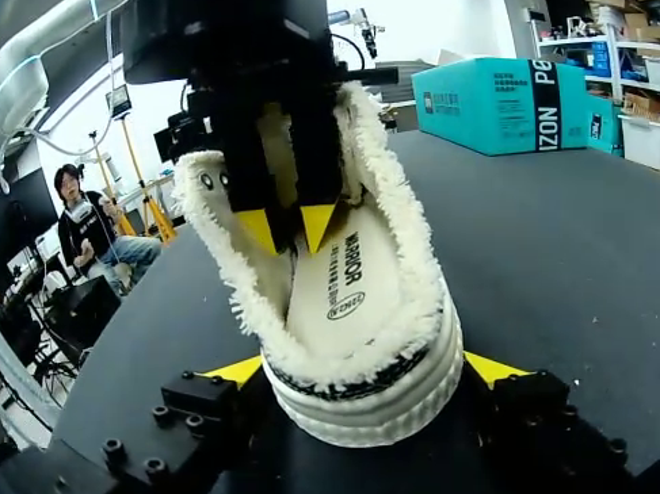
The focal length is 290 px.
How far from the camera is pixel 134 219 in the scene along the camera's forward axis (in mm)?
2791

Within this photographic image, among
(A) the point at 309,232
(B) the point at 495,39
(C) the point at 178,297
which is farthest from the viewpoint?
(B) the point at 495,39

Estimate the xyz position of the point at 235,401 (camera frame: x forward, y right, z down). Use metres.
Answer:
(0.075, -0.030, 0.047)

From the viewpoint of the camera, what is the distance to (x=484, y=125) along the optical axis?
0.333m

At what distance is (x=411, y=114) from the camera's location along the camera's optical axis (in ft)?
5.702

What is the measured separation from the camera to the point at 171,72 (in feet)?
0.281

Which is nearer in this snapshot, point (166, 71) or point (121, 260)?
point (166, 71)

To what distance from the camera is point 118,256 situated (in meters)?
1.620

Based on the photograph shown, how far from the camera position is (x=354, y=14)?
1447 mm

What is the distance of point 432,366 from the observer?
0.072 m

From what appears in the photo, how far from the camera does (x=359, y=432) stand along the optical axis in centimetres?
7.3

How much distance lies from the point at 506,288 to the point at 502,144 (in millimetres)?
306

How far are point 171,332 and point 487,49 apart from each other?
3.846 metres

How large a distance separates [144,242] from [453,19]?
149.46 inches

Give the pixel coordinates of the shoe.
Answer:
(363,418)

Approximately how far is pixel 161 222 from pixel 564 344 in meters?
3.239

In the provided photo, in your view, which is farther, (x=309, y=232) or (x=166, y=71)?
(x=309, y=232)

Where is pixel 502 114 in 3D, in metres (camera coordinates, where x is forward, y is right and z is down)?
(0.313, 0.233, -0.188)
